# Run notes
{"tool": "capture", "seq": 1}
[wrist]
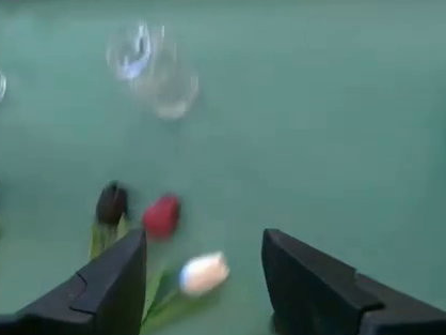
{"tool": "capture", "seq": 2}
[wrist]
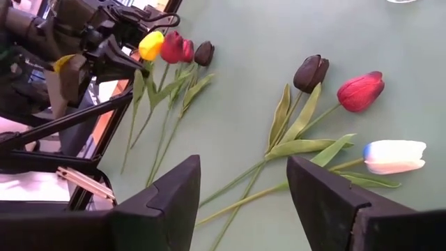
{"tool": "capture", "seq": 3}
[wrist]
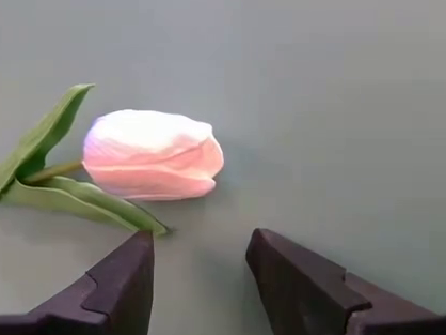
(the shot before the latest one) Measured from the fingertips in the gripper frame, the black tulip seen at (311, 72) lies 3 in to the right, 1 in up and 7 in forward.
